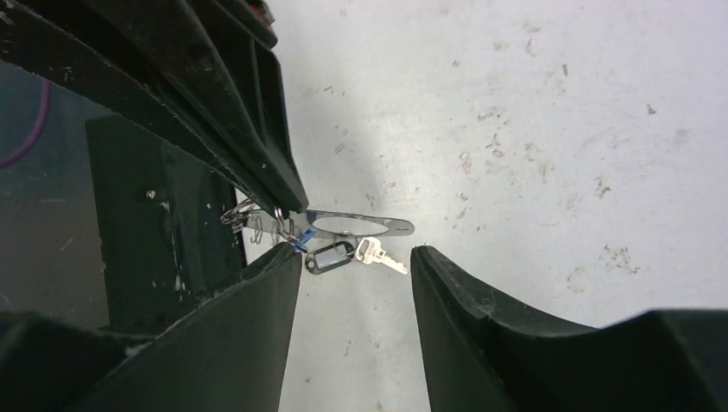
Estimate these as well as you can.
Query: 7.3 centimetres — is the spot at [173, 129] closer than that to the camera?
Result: No
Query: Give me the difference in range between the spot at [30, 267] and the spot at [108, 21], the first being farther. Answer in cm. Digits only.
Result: 24.1
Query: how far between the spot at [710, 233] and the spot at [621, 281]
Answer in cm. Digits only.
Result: 9.9
